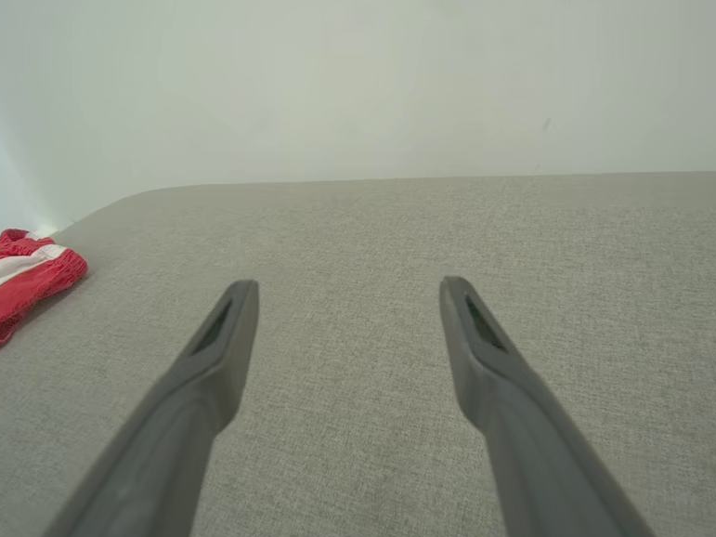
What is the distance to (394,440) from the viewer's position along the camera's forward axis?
0.200m

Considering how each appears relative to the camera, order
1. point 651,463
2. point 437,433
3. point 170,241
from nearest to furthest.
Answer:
point 651,463, point 437,433, point 170,241

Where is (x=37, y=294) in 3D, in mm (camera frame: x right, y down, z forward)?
(-260, 21, 368)

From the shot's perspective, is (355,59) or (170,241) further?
(355,59)

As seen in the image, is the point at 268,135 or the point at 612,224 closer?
the point at 612,224

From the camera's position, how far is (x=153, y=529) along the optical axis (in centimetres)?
5.8

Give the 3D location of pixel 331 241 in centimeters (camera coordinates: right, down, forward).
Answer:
(-2.0, -2.2, 35.6)

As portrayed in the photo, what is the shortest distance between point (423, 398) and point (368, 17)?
0.499 meters

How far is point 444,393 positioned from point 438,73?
1.493 feet

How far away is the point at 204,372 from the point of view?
81 millimetres

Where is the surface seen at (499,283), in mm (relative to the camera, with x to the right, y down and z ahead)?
(83, 9, 267)

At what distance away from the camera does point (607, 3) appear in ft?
1.475

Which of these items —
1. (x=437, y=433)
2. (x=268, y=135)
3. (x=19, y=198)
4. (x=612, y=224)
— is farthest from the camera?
(x=19, y=198)

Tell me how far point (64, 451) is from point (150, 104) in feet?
2.219

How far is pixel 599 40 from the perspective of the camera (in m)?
0.469

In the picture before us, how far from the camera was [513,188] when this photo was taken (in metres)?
0.387

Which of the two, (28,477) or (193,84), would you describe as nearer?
(28,477)

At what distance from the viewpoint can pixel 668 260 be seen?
0.831ft

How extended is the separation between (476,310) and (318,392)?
15.4 cm

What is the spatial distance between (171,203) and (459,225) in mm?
375

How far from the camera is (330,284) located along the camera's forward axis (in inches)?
12.02

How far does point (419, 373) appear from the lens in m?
0.226

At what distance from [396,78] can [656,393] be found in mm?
496
